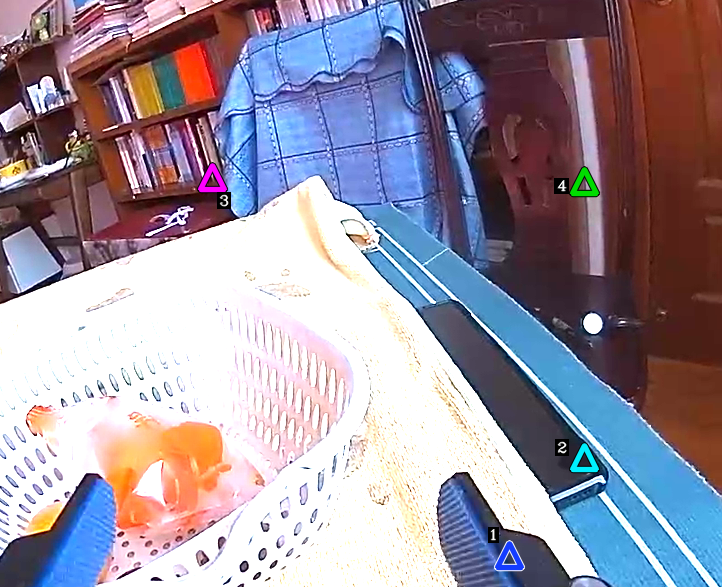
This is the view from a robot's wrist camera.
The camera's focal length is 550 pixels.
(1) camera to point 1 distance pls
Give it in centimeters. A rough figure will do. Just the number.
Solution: 8
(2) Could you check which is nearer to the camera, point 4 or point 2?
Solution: point 2
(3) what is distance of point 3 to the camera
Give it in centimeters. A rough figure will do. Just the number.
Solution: 173
